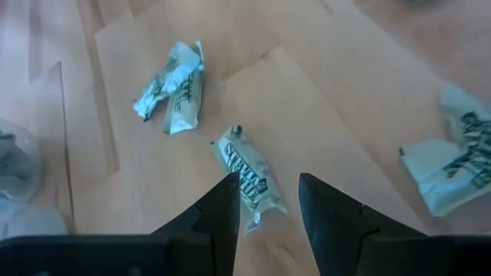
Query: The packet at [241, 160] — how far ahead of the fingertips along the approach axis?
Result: Around 14mm to go.
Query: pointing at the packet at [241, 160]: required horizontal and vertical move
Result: Adjust 13mm to the left and 5mm up.
